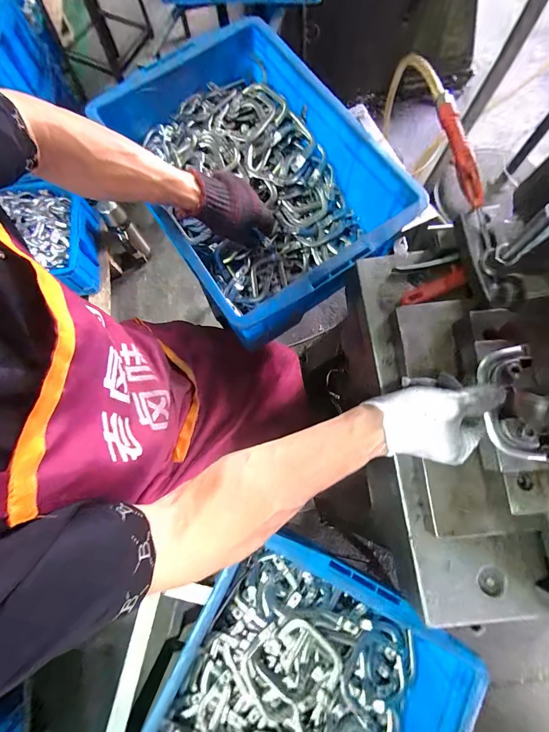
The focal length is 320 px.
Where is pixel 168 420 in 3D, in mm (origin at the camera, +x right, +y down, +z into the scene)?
(-144, 74, 436)

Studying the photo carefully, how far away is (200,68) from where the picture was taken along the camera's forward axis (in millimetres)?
604

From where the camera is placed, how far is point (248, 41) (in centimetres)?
59.7

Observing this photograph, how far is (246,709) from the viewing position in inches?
18.53

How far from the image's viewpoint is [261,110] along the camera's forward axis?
583 millimetres

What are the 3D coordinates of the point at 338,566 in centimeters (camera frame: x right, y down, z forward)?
(8.6, 27.3, 43.8)

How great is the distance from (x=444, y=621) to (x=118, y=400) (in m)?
0.433

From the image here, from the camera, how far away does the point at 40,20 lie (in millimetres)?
1384

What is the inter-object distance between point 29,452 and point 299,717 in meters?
0.562

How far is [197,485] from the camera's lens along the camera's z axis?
31.2 cm

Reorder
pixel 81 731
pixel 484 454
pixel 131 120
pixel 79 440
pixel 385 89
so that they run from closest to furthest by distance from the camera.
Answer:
1. pixel 79 440
2. pixel 484 454
3. pixel 131 120
4. pixel 81 731
5. pixel 385 89

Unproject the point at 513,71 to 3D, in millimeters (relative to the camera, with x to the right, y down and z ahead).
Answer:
(990, -1223, 1334)

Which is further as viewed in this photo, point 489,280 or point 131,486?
point 489,280

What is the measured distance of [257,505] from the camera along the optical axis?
0.279 meters

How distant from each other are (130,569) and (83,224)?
1.281 meters

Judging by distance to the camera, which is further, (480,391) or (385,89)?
(385,89)

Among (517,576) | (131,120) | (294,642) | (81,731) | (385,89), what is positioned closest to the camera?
(517,576)

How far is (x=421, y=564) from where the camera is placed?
0.364 m

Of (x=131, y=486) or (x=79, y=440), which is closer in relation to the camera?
(x=79, y=440)

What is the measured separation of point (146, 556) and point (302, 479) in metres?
0.137

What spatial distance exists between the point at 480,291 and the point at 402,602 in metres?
0.409

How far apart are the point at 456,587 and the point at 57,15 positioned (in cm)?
281.4

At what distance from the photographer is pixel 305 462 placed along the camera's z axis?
0.293m
